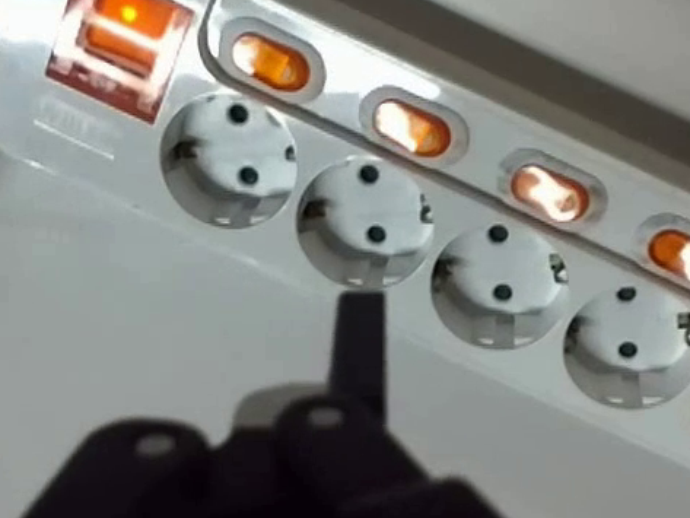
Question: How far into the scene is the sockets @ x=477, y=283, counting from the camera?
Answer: About 31.1 centimetres.

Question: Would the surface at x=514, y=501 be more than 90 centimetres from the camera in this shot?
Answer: No.

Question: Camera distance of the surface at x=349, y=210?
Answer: About 31.4 centimetres.

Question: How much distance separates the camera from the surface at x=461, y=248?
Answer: About 30.5 centimetres.

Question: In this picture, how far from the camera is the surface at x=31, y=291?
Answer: About 37.3 centimetres.

